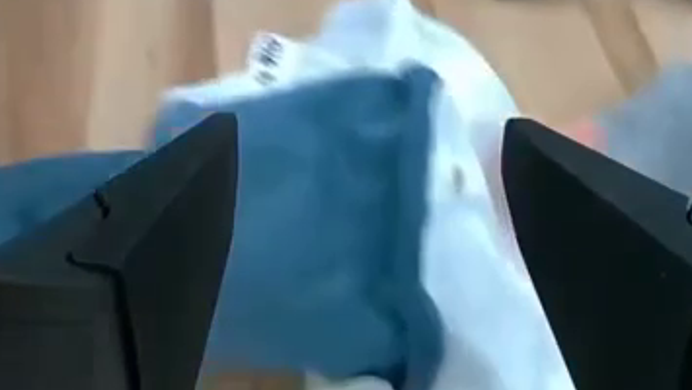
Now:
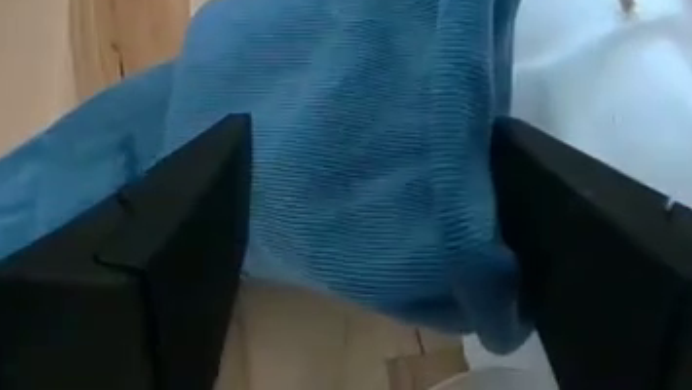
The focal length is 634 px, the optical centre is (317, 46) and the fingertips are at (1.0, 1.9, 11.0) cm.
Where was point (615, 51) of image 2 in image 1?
[447, 217]
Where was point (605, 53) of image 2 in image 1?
[449, 214]
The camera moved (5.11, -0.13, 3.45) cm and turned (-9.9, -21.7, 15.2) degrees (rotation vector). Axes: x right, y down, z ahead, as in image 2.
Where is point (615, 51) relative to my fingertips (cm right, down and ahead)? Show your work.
Match in image 1: (447, 217)
Lens distortion: small
With the camera's turn undone = (447, 217) rotated by (9.9, 21.7, -15.2) degrees = (757, 43)
Disparity in x = 757 - 615 = 142 px
Pixels from centre = 757 - 317 = 440 px
Depth = (focal length * move right - pixels from centre * move ahead) / disparity = (634 * 5.11 - 440 * 3.45) / 142 = (3239.74 - 1518) / 142 = 1721.74 / 142 = 12.1 cm
Right of the camera = (x - centre x) * depth / focal length = (615 - 317) * 12.1 / 634 = 5.7 cm
Down from the camera = (y - centre y) * depth / focal length = (51 - 46) * 12.1 / 634 = 0.1 cm
Offset = (right, down, depth) - fingertips = (5.7, 0.1, 12.1) - (1.0, 1.9, 11.0) = (4.7, -1.8, 1.1) cm
Between the fingers? no
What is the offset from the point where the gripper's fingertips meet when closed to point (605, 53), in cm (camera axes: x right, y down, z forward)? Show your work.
Match in image 1: (449, 214)
Lens distortion: small
With the camera's turn undone = (449, 214) rotated by (9.9, 21.7, -15.2) degrees = (759, 39)
Disparity in x = 759 - 605 = 154 px
Pixels from centre = 759 - 317 = 442 px
Depth = (focal length * move right - pixels from centre * move ahead) / disparity = (634 * 5.11 - 442 * 3.45) / 154 = (3239.74 - 1524.9) / 154 = 1714.84 / 154 = 11.1 cm
Right of the camera = (x - centre x) * depth / focal length = (605 - 317) * 11.1 / 634 = 5.0 cm
Down from the camera = (y - centre y) * depth / focal length = (53 - 46) * 11.1 / 634 = 0.1 cm
Offset = (right, down, depth) - fingertips = (5.0, 0.1, 11.1) - (1.0, 1.9, 11.0) = (4.0, -1.8, 0.1) cm
Between the fingers? maybe
